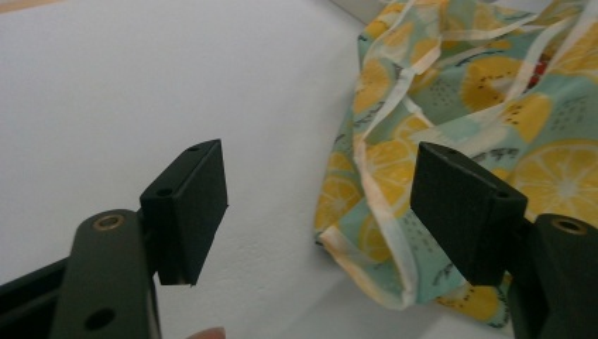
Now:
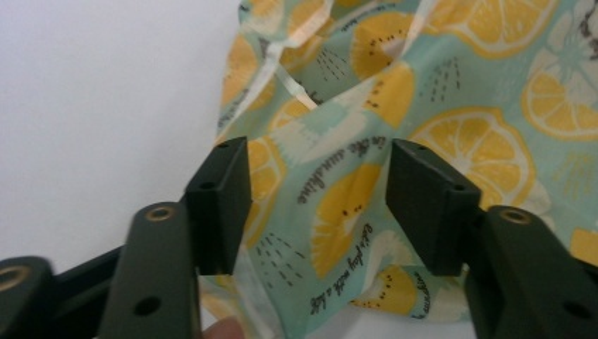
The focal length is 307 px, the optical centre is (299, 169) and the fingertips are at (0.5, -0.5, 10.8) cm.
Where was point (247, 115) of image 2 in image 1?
[384, 121]
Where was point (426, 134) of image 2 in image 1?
[538, 157]
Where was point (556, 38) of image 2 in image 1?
out of view
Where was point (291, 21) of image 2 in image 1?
[413, 54]
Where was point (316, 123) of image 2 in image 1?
[452, 132]
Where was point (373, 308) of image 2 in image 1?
[454, 308]
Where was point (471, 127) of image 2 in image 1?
[580, 158]
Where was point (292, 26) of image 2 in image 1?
[414, 57]
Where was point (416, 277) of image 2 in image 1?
[497, 289]
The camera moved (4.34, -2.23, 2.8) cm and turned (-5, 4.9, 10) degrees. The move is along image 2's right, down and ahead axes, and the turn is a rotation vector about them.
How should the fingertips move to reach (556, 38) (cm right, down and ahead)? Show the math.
Match in image 1: out of view, so can't triangulate
Depth by eye ~ 12.9 cm
Right of the camera = (x - centre x) * depth / focal length = (556 - 299) * 12.9 / 307 = 10.8 cm
Down from the camera = (y - centre y) * depth / focal length = (38 - 169) * 12.9 / 307 = -5.5 cm
Offset = (right, down, depth) - fingertips = (10.8, -5.5, 12.9) - (0.5, -0.5, 10.8) = (10.3, -5.0, 2.1) cm
Between the fingers? no
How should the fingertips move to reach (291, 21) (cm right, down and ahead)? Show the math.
Match in image 1: (413, 54)
Lens distortion: small
Corrected for the turn = (413, 54) rotated by (5, -4.9, -10) degrees = (364, 9)
Disparity in x = 364 - 291 = 73 px
Pixels from centre = 364 - 299 = 65 px
Depth = (focal length * move right - pixels from centre * move ahead) / disparity = (307 * 4.34 - 65 * 2.8) / 73 = (1332.38 - 182) / 73 = 1150.38 / 73 = 15.8 cm
Right of the camera = (x - centre x) * depth / focal length = (291 - 299) * 15.8 / 307 = -0.4 cm
Down from the camera = (y - centre y) * depth / focal length = (21 - 169) * 15.8 / 307 = -7.6 cm
Offset = (right, down, depth) - fingertips = (-0.4, -7.6, 15.8) - (0.5, -0.5, 10.8) = (-0.9, -7.1, 5.0) cm
Between the fingers? no
